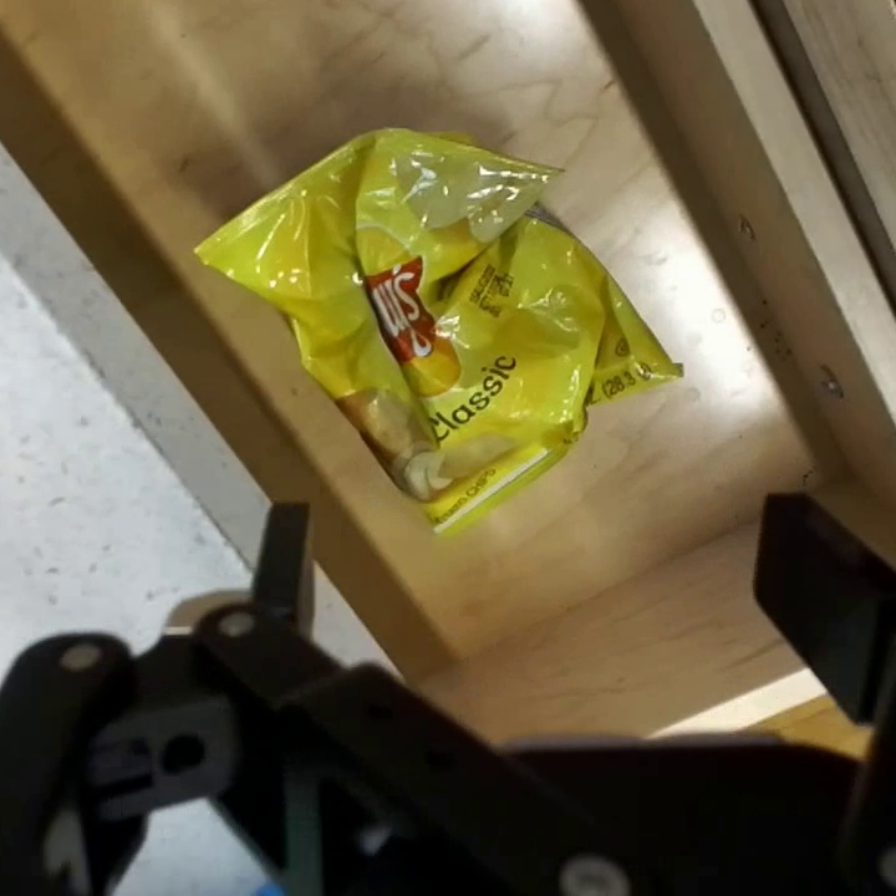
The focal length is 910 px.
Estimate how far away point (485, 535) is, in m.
0.382
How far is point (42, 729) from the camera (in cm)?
9.5
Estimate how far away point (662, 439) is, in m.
0.361
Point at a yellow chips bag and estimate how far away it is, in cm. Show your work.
Position in the image: (467, 325)
Edge pixels: (334, 152), (552, 462)
Apparent size = √((552 - 334)² + (462 - 152)²) = 379 px
Real size ≈ 13.0 cm
Depth = focal length · real size / apparent size = 910 · 13.0 / 379 = 31.2 cm
